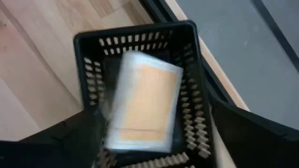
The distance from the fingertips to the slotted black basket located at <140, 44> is 8 cm.
